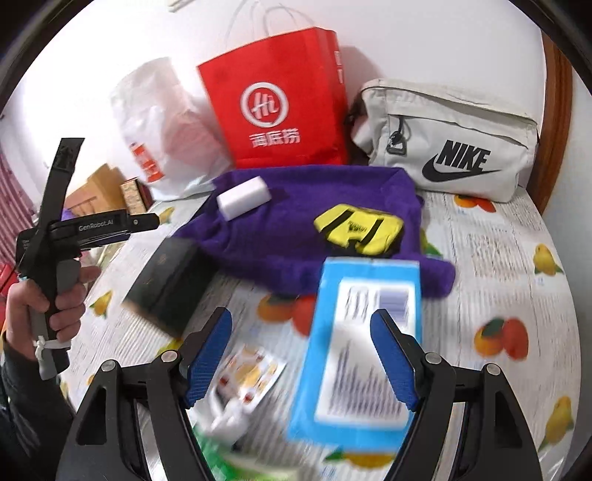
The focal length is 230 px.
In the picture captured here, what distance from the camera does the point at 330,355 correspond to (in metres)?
0.152

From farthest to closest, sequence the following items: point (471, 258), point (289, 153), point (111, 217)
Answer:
point (289, 153)
point (471, 258)
point (111, 217)

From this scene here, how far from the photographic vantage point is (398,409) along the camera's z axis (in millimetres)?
116

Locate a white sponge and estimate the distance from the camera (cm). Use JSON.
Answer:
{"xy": [243, 198], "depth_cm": 34.9}

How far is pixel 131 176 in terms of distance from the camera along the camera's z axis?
0.721 meters

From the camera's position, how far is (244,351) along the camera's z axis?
0.740 feet

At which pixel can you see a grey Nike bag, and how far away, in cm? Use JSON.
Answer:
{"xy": [451, 148], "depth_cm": 26.0}

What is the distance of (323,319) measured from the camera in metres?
0.173

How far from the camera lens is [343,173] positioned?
361 millimetres

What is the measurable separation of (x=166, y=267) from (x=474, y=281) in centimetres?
37.7

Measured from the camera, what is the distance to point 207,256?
0.281 m

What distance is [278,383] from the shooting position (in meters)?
0.197

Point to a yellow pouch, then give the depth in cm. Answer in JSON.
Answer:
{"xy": [359, 229], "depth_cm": 27.2}

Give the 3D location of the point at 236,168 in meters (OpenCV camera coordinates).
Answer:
(-0.143, -0.185, 0.468)

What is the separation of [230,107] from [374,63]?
28.6 centimetres

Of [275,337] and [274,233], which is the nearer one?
[275,337]

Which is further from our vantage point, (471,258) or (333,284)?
(471,258)

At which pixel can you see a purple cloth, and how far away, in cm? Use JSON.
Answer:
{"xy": [296, 236], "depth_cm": 31.6}

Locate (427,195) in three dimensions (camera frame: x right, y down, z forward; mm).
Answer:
(213, -95, 332)

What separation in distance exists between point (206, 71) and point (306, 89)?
0.194 meters

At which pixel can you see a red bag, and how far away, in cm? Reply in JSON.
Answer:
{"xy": [278, 100], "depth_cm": 30.8}

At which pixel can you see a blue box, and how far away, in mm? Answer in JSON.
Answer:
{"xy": [363, 352], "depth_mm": 149}

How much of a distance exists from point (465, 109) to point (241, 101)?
0.370 metres
